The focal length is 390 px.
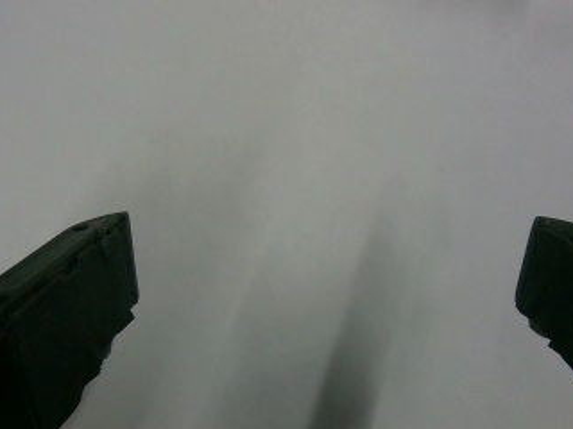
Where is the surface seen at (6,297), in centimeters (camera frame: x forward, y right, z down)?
(5.8, -4.2, 1.3)

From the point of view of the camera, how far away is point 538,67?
20.6cm

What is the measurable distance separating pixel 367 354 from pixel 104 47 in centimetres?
18.5

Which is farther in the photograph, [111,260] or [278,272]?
[278,272]

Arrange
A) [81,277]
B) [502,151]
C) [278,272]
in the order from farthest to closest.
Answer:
[502,151] > [278,272] > [81,277]

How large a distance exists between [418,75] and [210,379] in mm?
171

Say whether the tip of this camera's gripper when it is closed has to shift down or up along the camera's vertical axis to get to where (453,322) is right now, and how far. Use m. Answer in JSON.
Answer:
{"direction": "down", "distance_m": 0.035}

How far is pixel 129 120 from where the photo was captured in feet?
0.57

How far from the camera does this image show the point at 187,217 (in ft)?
0.52

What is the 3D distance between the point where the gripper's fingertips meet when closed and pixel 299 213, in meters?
0.05

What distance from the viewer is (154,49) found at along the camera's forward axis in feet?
0.63

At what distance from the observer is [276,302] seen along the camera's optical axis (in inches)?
5.82

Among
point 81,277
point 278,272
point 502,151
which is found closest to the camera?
point 81,277

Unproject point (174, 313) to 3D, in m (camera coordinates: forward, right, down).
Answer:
(0.143, -0.041, 0.037)

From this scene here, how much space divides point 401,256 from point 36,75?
0.18 metres

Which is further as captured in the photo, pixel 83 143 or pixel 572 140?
pixel 572 140

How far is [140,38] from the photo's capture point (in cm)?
19.4

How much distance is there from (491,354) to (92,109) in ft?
0.64

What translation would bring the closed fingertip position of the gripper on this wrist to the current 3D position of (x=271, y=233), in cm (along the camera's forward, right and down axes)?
(4.5, -1.7, 0.0)

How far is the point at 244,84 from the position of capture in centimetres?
18.7

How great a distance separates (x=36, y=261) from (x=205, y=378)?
8.5cm

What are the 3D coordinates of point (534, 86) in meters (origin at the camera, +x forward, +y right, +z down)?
(0.201, 0.130, -0.067)

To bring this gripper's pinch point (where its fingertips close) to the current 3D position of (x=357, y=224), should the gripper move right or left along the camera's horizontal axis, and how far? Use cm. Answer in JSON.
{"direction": "right", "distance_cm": 1.9}

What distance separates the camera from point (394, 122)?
18.5 centimetres

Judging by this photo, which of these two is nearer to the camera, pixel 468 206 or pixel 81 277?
pixel 81 277

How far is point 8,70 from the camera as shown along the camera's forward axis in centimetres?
18.0
